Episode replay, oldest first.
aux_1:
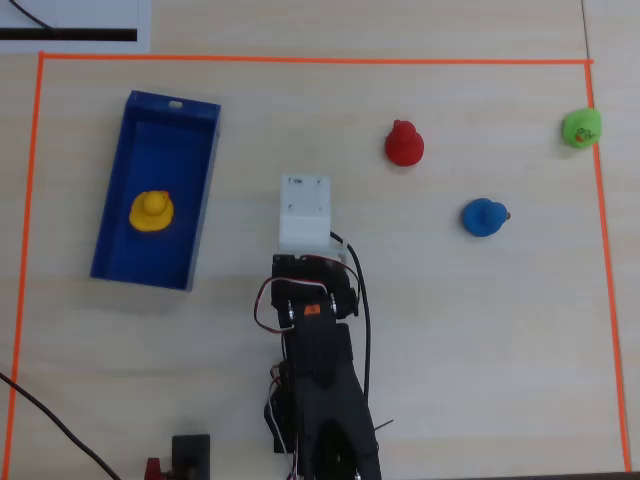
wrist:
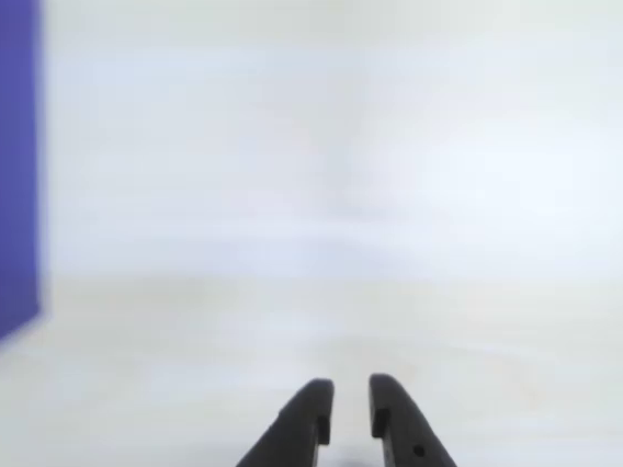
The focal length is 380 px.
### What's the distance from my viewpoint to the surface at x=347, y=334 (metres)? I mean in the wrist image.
Approximately 0.180m.

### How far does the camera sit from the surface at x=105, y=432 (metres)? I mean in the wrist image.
The surface at x=105, y=432 sits about 0.178m away.

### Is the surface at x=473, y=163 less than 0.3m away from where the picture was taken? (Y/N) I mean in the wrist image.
Y

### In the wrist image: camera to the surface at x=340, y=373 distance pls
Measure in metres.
It's 0.177m away.

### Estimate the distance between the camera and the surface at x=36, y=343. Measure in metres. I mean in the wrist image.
0.181m from the camera.

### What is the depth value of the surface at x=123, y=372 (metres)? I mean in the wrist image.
I'd say 0.181m.

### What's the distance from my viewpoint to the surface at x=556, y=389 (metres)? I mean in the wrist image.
Roughly 0.174m.

